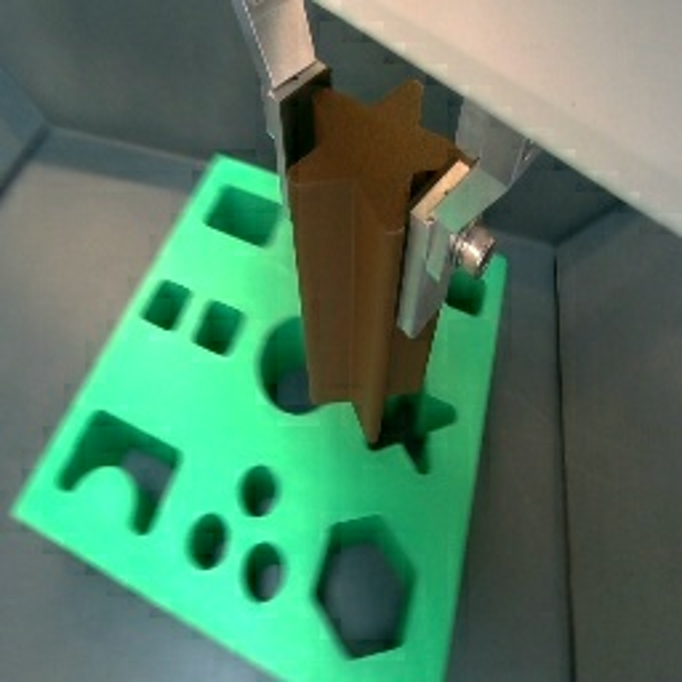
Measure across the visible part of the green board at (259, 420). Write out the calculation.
Real span ~ 22.5 cm
Edge pixels: (100, 361), (470, 498)
Span in the image = sqrt((470 - 100)**2 + (498 - 361)**2) = 395 px
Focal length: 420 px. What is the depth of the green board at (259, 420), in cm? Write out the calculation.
Distance from the camera = focal length * real span / span in the image = 420 * 22.5 / 395 = 23.9 cm
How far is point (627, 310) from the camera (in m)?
0.281
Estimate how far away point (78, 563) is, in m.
0.255
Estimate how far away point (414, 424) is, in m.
0.273
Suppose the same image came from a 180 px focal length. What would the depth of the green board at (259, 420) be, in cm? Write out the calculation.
Distance from the camera = focal length * real span / span in the image = 180 * 22.5 / 395 = 10.3 cm
